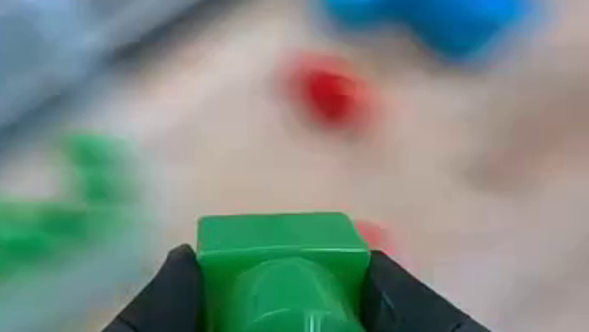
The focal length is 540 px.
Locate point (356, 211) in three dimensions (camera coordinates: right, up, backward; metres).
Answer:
(0.044, -0.034, -0.407)

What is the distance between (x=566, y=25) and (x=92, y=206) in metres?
0.41

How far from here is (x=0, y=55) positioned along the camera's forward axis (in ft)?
1.06

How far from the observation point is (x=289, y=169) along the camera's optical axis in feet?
1.39

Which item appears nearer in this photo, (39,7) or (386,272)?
(386,272)

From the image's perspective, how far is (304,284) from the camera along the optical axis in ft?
0.28

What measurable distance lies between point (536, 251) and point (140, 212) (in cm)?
28.5

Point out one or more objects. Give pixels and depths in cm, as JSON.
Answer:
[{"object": "green block", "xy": [282, 316], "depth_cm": 7.9}]

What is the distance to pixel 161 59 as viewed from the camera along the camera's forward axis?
1.534 feet

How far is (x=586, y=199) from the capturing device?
0.41 m

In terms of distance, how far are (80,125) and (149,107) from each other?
6.0cm

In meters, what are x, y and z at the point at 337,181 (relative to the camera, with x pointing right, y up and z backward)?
(0.031, -0.012, -0.418)

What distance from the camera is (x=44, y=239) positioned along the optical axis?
38.7cm

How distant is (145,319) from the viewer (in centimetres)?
7.2

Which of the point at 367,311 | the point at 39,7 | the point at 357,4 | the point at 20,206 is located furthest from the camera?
the point at 357,4

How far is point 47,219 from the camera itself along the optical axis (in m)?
0.40

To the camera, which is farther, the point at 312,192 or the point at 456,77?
the point at 456,77

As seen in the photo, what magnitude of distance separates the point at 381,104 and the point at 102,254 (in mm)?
247
